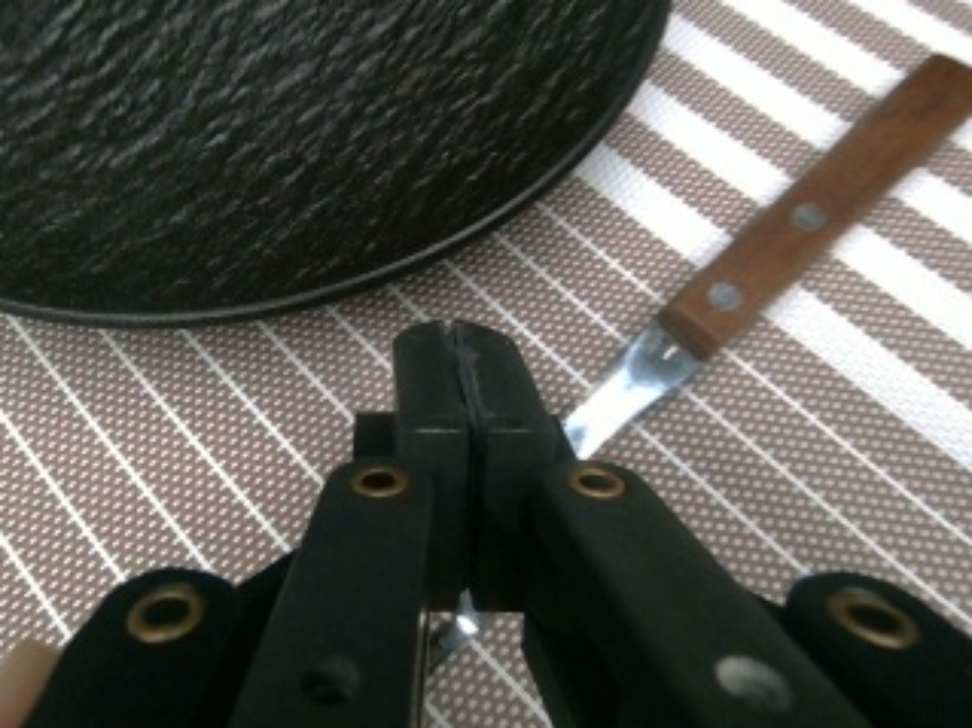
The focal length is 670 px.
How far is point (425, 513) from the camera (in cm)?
6.6
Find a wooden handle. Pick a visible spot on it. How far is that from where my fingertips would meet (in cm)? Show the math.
Where the fingertips would meet: at (447, 401), depth ~ 11.2 cm
Wooden handle: at (891, 141), depth ~ 14.4 cm
Ahead = object depth - fingertip depth = 14.4 - 11.2 = 3.2 cm
Right of the fingertips ~ 10.0 cm
Down from the fingertips ~ -5.5 cm
Total distance = sqrt(ahead**2 + right**2 + down**2) = sqrt(3.2**2 + 10.0**2 + (-5.5)**2) = 11.9 cm
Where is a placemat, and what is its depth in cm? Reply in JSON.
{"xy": [89, 455], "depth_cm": 12.8}
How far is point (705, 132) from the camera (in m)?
0.154
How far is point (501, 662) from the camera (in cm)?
11.3
